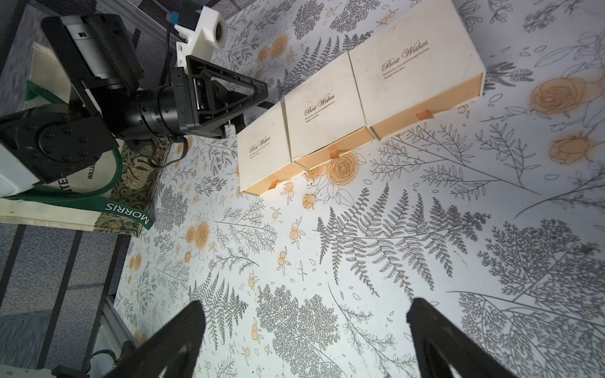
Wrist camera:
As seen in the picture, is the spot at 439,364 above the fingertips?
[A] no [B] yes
A
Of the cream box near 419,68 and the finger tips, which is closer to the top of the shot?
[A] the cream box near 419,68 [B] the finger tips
A
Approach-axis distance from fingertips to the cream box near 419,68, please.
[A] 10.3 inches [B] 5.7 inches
B
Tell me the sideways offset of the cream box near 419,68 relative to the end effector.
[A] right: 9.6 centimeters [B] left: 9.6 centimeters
A
